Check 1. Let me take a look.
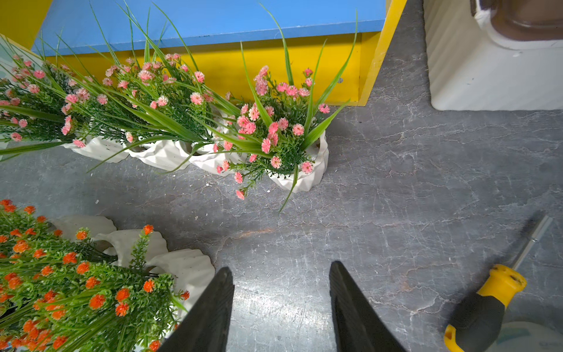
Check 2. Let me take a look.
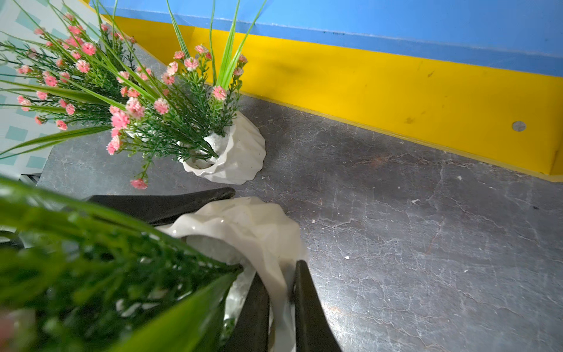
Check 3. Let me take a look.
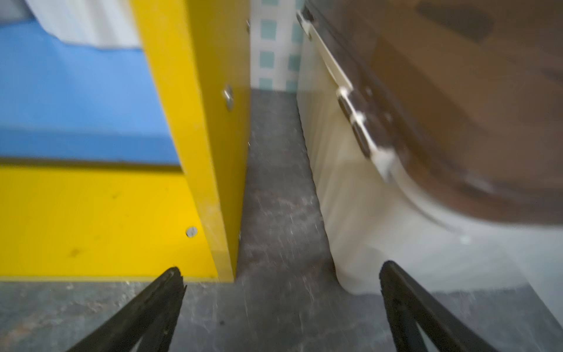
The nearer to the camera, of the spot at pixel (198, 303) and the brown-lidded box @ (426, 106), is the brown-lidded box @ (426, 106).
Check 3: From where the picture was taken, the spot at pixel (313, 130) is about 0.234 m away.
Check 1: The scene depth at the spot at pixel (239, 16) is 0.222 m.
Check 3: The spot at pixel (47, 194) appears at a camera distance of 0.193 m.
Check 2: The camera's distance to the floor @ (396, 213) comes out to 0.220 m.
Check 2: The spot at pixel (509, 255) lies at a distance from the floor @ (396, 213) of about 0.097 m.
